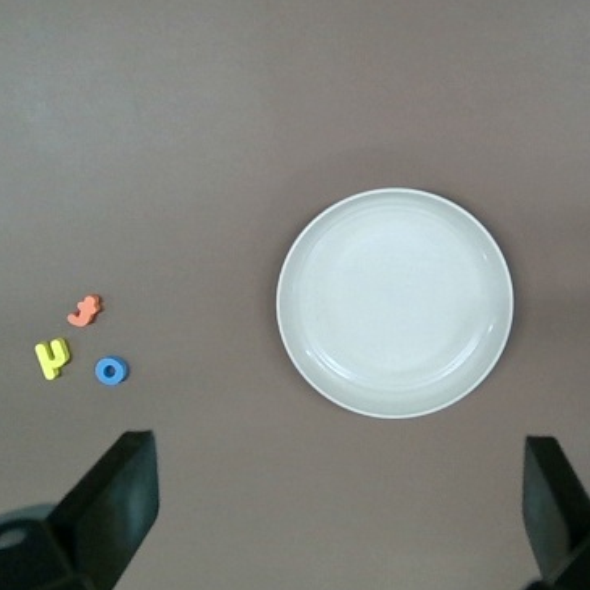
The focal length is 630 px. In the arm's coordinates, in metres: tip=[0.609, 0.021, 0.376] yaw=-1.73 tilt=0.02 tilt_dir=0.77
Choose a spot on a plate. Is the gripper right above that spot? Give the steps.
Plate: pixel (395, 283)
Spot straight below the gripper: (375, 245)
Gap right in the image ≈ 0.017 m
Gap up in the image ≈ -0.034 m
Image right, in the arm's axes = (cos(yaw), sin(yaw)) = (cos(-1.73), sin(-1.73)) = (-0.159, -0.987)
Image up, in the arm's axes = (-sin(yaw), cos(yaw)) = (0.987, -0.159)
Move = gap right × image right + gap up × image up = 0.017 × (-0.159, -0.987) + (-0.034) × (0.987, -0.159) = (-0.036, -0.011) m
New position = tip + move = (0.609, 0.021) + (-0.036, -0.011) = (0.573, 0.010) m
Length of the move = √((-0.036)² + (-0.011)²) = 0.038 m
Lined up (within 0.02 m)? 0.038 ≥ 0.02, so no
